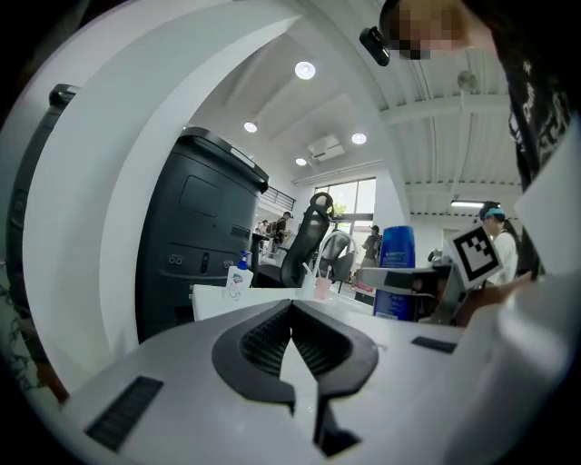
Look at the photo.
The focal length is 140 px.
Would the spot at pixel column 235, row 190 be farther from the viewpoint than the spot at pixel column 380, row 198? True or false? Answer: false
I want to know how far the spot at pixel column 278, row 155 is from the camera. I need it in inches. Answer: 247.9
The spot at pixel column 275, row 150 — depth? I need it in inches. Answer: 239.1
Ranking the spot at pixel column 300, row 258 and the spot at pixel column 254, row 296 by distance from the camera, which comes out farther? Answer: spot at pixel column 300, row 258
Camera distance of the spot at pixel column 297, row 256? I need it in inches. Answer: 37.3
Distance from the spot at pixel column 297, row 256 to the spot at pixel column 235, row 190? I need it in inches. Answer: 23.3
